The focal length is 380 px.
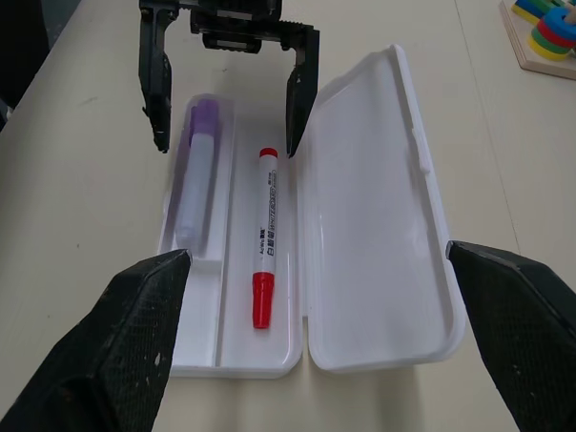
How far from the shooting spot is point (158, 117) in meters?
0.210

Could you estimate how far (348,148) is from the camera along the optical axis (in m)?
0.249

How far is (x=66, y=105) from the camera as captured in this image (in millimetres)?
290

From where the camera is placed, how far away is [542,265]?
0.075m

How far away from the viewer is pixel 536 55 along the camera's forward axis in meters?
0.444

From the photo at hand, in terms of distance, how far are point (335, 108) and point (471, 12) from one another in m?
0.347

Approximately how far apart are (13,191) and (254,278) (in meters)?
0.173

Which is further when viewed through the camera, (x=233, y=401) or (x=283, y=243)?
(x=283, y=243)

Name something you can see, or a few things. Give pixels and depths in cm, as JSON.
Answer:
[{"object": "slim white-barrelled red marker", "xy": [263, 236], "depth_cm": 24.5}, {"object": "chunky lilac highlighter", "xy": [196, 186], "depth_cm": 25.0}, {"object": "lid", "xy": [375, 210], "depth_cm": 21.0}]

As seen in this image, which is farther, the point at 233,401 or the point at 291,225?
the point at 291,225

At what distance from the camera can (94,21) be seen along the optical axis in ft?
1.138

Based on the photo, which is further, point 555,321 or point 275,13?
point 275,13

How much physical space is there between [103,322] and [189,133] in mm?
230

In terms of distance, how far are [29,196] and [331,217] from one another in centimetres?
20.2

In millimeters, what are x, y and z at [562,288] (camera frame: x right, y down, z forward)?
(51, 14, 69)

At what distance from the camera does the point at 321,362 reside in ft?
0.657

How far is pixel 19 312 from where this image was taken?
0.209 m

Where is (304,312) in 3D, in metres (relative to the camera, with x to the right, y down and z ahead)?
(0.010, 0.059, 0.226)
